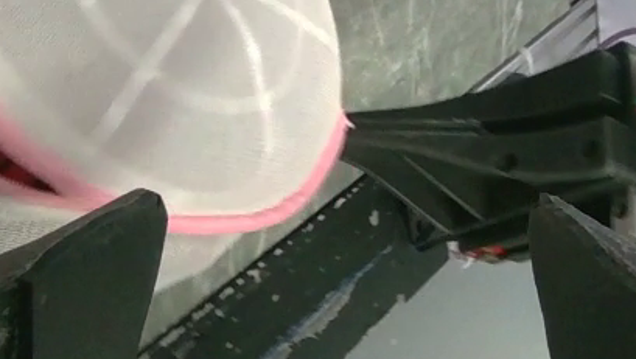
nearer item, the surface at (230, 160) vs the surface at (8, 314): surface at (8, 314)
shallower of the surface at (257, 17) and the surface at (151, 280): surface at (151, 280)
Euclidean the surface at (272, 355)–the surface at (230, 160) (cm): 25
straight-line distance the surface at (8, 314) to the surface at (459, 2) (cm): 48
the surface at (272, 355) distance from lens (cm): 44
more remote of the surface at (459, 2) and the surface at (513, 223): surface at (459, 2)
